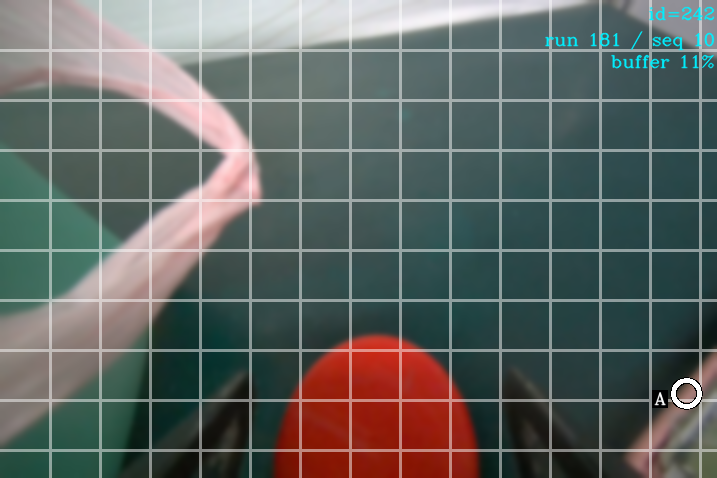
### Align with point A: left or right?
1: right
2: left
1

